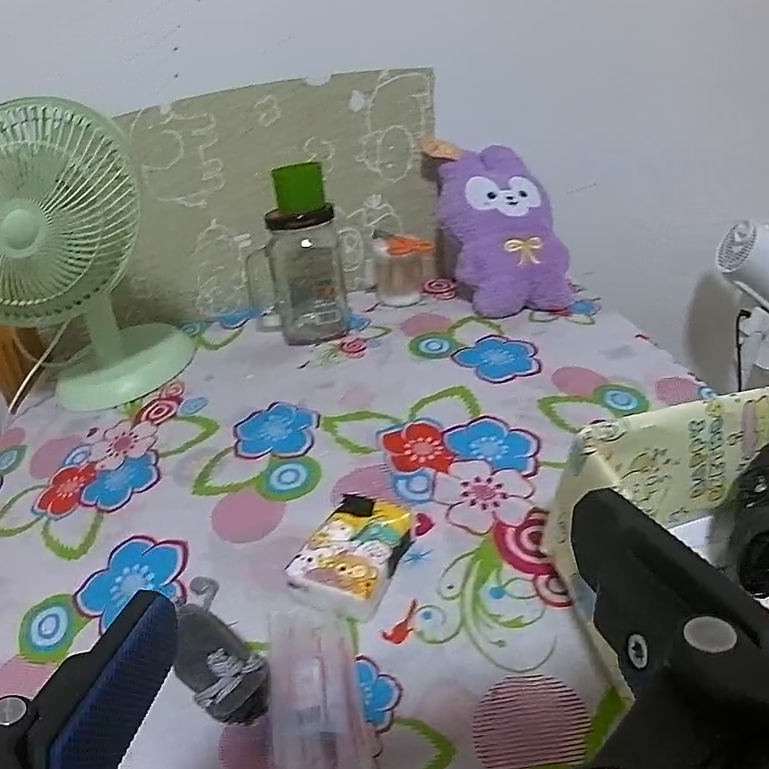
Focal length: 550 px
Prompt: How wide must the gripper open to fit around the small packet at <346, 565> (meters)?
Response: Approx. 0.051 meters

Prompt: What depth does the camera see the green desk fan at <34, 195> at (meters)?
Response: Approx. 0.338 meters

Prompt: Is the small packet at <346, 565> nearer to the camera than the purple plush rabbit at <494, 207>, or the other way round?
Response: The small packet

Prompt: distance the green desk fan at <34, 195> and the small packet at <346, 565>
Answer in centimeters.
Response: Approx. 37.6 centimeters

